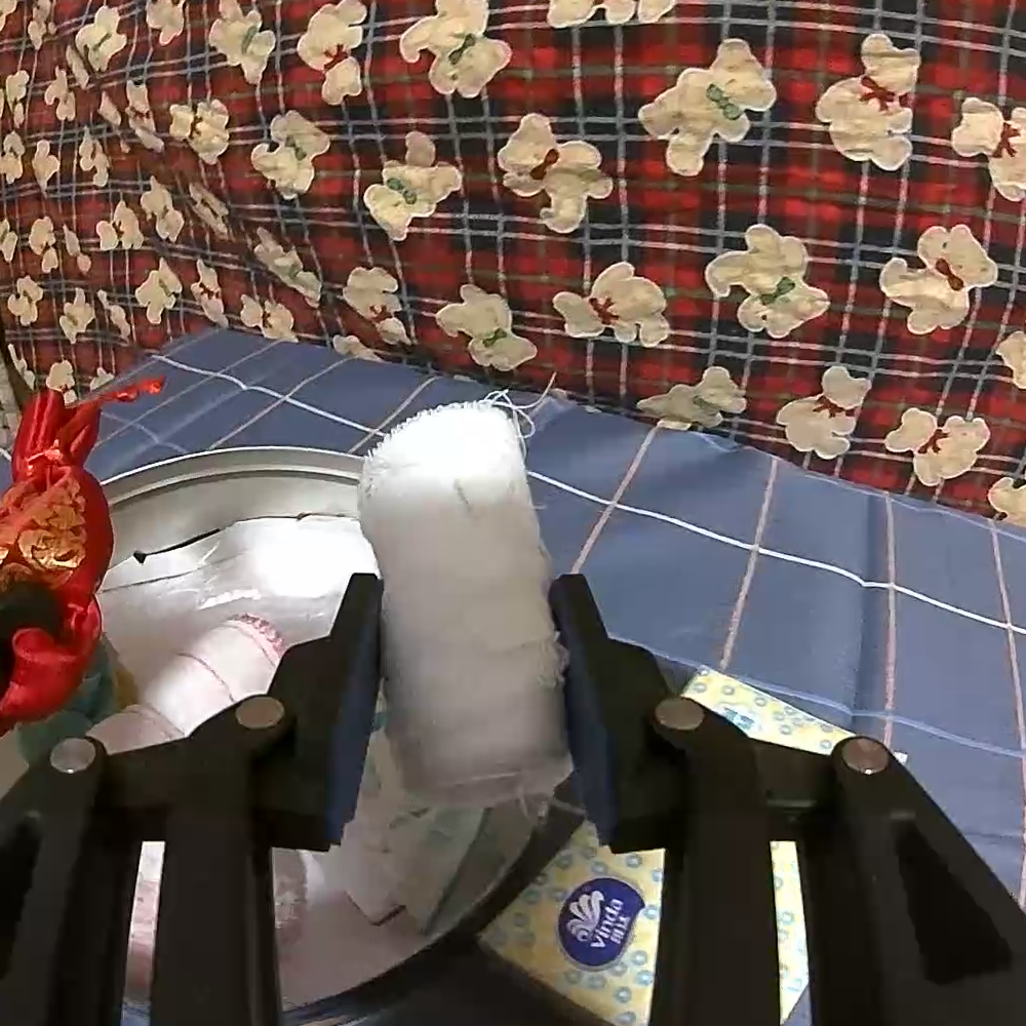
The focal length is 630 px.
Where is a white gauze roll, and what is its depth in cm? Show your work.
Pixel: (446, 517)
Endpoints: (384, 615), (545, 595)
Size in the image = sqrt((545 - 384)**2 + (615 - 595)**2) = 162 px
Real size ~ 2.8 cm
Distance from the camera = focal length * real size / size in the image = 630 * 2.8 / 162 = 10.9 cm
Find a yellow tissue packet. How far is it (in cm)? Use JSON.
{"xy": [584, 929], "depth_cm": 13.0}
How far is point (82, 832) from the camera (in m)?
0.051
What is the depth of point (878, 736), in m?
0.214
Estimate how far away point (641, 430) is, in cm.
42.4
